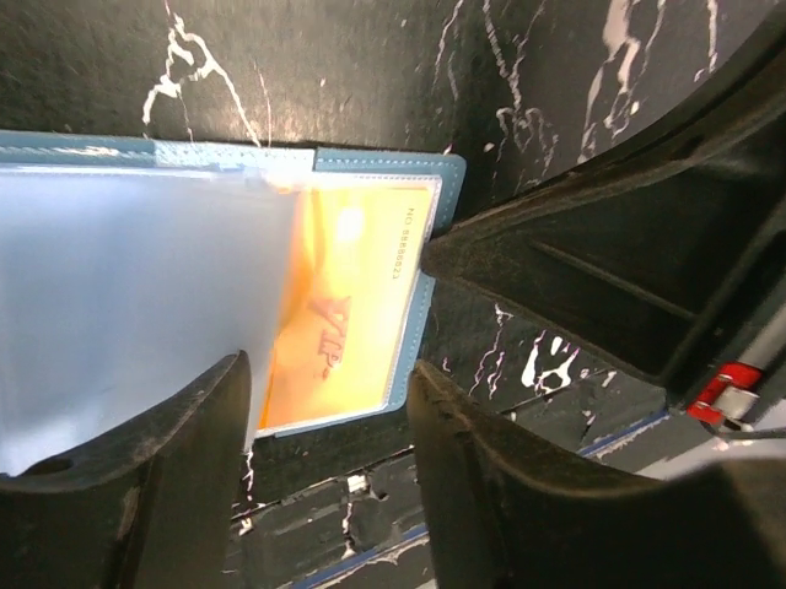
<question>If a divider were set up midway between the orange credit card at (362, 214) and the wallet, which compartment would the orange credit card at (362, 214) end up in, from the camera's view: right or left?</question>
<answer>right</answer>
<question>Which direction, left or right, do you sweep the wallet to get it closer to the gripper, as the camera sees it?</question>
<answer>right</answer>
